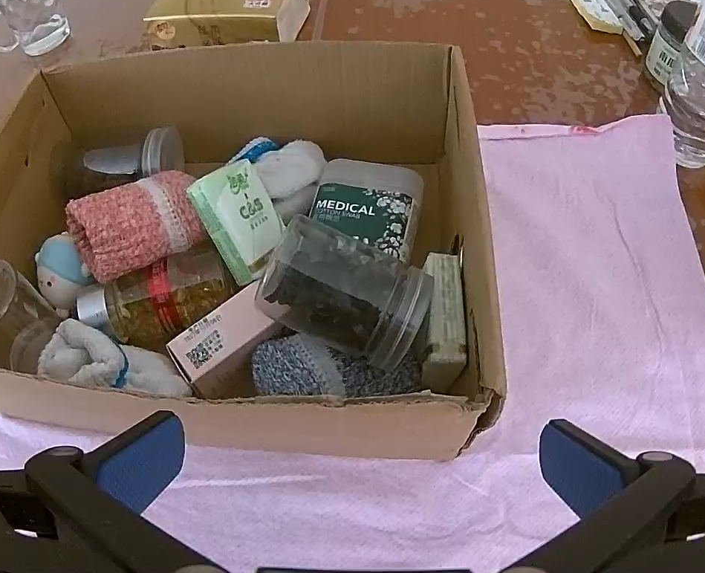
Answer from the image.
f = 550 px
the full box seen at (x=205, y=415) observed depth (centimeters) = 21.9
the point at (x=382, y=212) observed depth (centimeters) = 31.6
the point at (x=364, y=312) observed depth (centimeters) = 25.3
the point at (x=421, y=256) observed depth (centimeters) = 34.8
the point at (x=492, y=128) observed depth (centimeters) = 40.8
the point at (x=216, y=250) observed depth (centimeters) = 30.8
